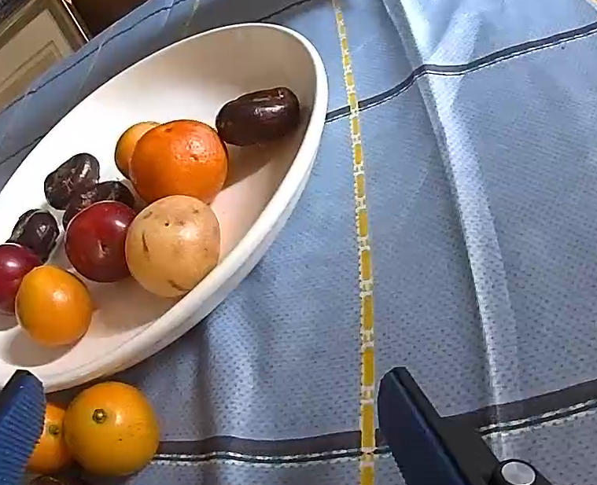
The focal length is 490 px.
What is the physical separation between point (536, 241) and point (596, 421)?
2.57 inches

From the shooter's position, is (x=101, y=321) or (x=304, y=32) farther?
(x=304, y=32)

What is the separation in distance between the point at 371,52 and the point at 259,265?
5.79 inches

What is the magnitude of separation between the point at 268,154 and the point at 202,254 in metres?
0.073

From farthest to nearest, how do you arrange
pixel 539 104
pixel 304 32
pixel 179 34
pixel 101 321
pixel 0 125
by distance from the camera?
pixel 0 125, pixel 179 34, pixel 304 32, pixel 101 321, pixel 539 104

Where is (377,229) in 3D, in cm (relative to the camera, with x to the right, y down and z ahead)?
(3.1, -0.5, 19.0)

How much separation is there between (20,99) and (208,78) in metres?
0.480

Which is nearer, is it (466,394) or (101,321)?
(466,394)

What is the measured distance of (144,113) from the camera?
0.331m

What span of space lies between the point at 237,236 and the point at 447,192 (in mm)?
92

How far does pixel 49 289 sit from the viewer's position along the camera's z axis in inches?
7.72

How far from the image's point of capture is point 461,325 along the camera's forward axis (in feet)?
0.494

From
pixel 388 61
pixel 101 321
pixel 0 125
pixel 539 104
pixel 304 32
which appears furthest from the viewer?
pixel 0 125

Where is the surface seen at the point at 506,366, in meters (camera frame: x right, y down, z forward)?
(0.065, 0.037, 0.135)

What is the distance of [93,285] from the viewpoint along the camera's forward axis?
9.30 inches

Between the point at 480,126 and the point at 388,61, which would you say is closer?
the point at 480,126

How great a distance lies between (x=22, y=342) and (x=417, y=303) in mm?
204

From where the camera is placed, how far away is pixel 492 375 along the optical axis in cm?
13.6

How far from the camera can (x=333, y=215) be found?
0.205 m

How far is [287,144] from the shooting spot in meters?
0.230

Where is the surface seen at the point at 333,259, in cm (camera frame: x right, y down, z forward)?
(1.4, 0.7, 19.1)

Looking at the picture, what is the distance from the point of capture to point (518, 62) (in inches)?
8.15

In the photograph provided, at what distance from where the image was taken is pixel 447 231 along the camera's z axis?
174mm
